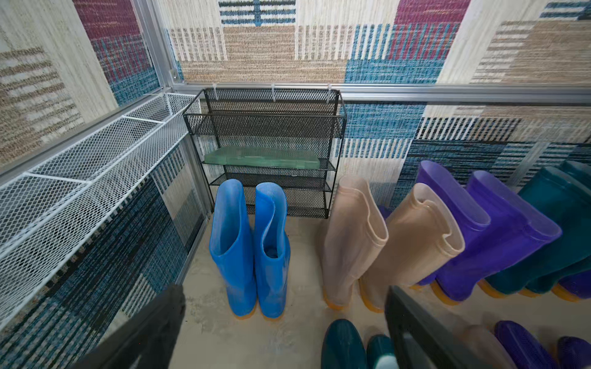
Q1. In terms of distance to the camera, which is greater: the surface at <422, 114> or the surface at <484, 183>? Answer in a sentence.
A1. The surface at <422, 114>, it's more distant.

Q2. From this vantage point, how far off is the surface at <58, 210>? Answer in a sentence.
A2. The surface at <58, 210> sits about 247mm away.

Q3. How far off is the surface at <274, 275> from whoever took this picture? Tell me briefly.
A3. Maybe 307mm.

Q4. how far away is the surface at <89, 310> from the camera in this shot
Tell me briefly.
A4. 337mm, roughly.

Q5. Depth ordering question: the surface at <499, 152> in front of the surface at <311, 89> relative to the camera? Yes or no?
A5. no

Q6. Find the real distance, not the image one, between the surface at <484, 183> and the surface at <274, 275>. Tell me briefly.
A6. Somewhere around 424mm.

